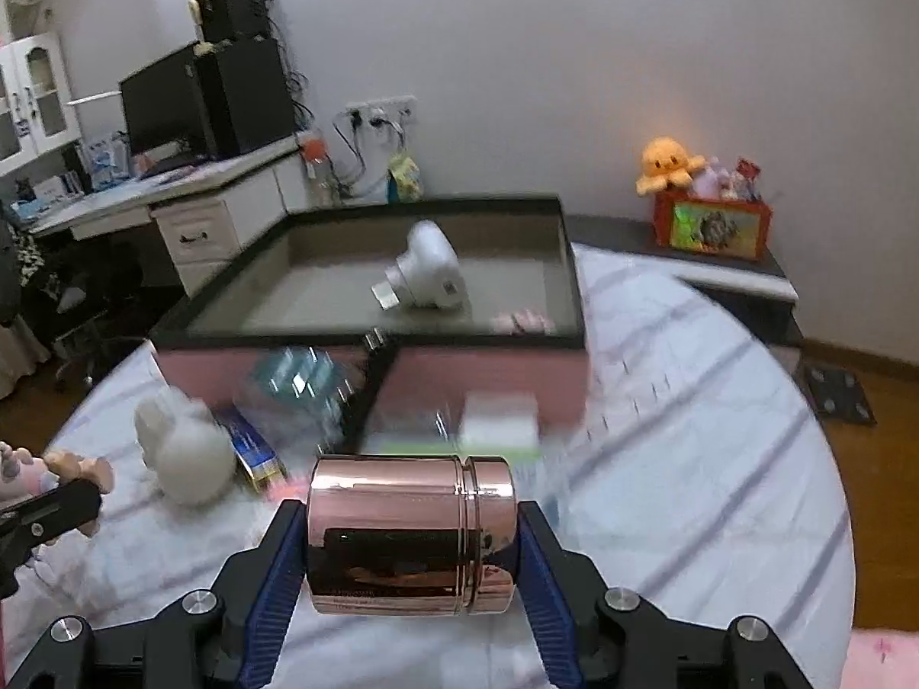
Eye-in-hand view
How wide does the rose-gold metal canister measure (m)? Reply in plain English. -> The rose-gold metal canister is roughly 0.048 meters across.
